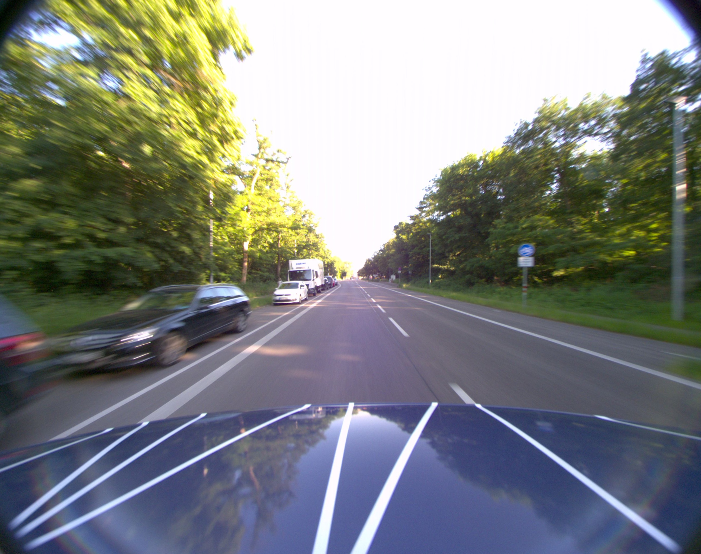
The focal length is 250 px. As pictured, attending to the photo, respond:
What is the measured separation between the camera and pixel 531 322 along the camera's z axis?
9.93 metres

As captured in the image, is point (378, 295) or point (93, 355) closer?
point (93, 355)

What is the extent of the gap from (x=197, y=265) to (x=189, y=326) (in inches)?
548

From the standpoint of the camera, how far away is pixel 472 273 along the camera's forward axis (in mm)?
29283

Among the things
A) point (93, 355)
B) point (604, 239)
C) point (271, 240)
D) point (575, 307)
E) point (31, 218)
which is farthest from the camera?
point (271, 240)

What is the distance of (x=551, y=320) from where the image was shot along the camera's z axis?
31.6 feet

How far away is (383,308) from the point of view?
12.8 m

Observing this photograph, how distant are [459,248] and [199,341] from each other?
32.8 m

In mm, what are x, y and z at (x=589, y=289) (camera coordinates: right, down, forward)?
(14395, 590, 14926)

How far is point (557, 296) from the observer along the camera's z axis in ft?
50.2

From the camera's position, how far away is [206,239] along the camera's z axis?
15001 mm

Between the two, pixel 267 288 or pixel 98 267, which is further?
pixel 267 288

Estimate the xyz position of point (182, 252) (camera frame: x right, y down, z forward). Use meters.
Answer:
(-8.20, -1.33, 11.95)

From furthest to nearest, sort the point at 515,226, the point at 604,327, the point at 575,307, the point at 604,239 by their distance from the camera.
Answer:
the point at 515,226 > the point at 604,239 > the point at 575,307 > the point at 604,327

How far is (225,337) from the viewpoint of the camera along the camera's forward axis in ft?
23.8

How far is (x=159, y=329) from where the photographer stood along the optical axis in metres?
4.50

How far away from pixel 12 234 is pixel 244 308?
26.9 ft

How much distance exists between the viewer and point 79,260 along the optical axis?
8693mm

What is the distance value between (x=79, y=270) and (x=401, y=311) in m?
12.7

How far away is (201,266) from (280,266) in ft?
76.6

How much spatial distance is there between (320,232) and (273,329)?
59.1 meters

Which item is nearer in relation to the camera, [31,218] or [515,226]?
[31,218]

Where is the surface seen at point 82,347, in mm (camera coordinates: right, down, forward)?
(-4157, 1036, 3797)
